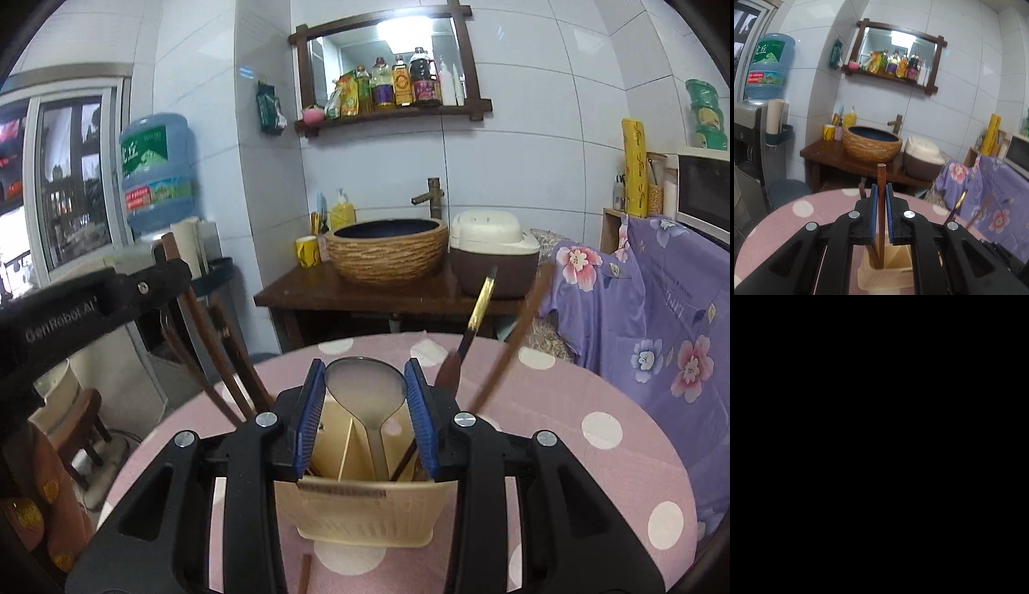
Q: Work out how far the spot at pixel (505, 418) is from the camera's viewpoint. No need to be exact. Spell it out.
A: Thirty-one centimetres
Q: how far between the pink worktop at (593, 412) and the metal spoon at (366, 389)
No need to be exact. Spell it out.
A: Thirty-eight centimetres
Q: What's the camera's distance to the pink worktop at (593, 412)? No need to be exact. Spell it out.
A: Twenty-seven centimetres
